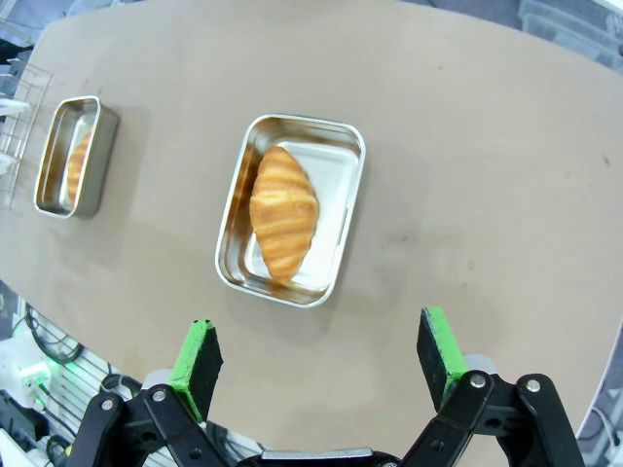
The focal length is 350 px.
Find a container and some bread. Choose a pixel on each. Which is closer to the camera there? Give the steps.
Container: pixel (79, 116), depth ≈ 48.0 cm
Bread: pixel (284, 204), depth ≈ 35.0 cm
Depths: 35.0 < 48.0
Closer to the camera: bread
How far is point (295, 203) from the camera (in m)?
0.353
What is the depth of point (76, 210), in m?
0.419
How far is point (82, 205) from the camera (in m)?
0.431
